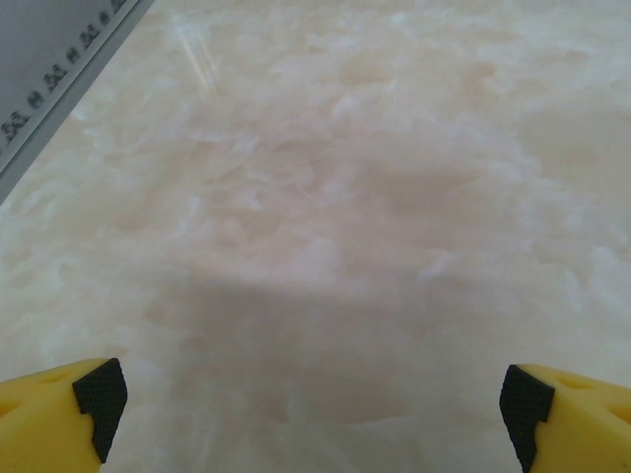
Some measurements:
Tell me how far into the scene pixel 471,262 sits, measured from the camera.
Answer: 15.6 centimetres
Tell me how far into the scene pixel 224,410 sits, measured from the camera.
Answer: 14.1 centimetres
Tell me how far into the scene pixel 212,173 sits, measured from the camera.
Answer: 20.1 centimetres
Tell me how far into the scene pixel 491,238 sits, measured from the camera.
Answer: 16.0 centimetres
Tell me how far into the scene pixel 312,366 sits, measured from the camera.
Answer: 14.4 centimetres
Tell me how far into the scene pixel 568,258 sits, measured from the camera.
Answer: 15.1 centimetres
